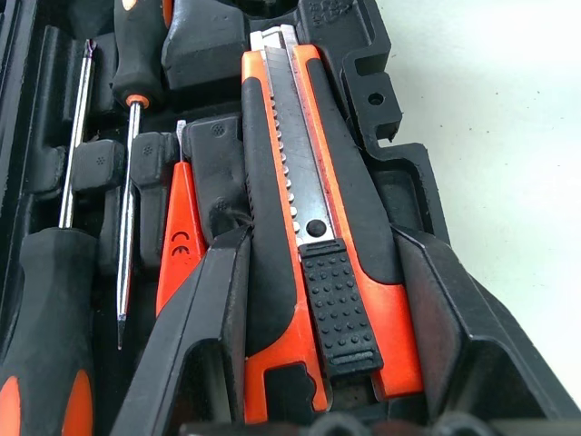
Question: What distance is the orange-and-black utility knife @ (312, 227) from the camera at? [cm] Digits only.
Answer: 10.3

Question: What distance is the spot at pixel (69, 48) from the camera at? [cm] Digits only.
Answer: 15.9

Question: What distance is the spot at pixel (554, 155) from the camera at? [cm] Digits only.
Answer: 12.7

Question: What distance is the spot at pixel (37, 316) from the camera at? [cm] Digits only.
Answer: 10.5

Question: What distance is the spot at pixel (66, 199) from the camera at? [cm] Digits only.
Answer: 12.3

